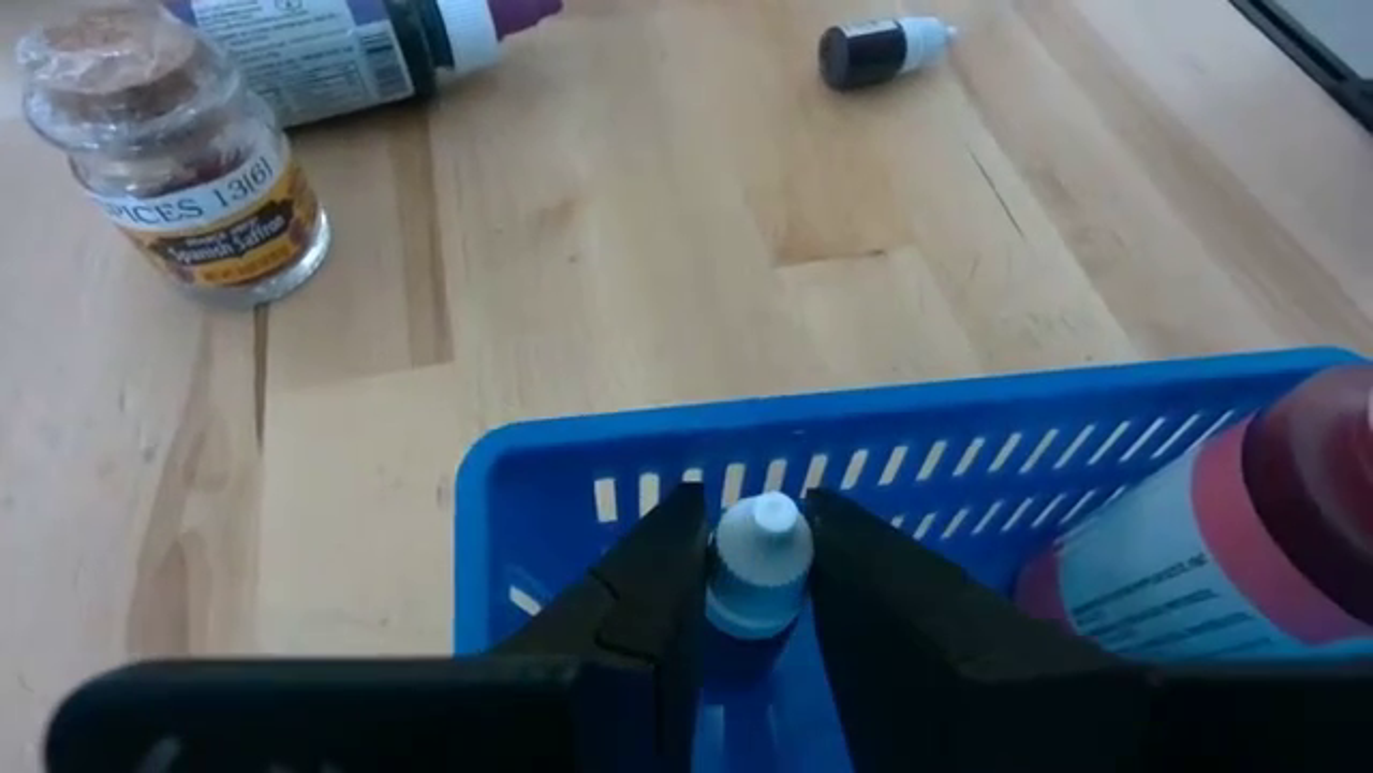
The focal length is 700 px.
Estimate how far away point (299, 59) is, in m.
0.184
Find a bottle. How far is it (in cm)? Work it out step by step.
Position in the image: (140, 99)
Edge pixels: (104, 210), (245, 90)
Apparent size = √((245 − 104)² + (210 − 90)²) = 185 px
True size ≈ 3.8 cm
Distance = focal length × true size / apparent size = 700 × 3.8 / 185 = 14.4 cm
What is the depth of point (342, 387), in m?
0.165
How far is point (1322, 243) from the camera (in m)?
0.214
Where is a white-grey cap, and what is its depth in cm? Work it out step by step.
Position in the image: (764, 548)
Edge pixels: (720, 559), (807, 572)
Apparent size = √((807 − 720)² + (572 − 559)²) = 88 px
True size ≈ 1.2 cm
Distance = focal length × true size / apparent size = 700 × 1.2 / 88 = 9.5 cm
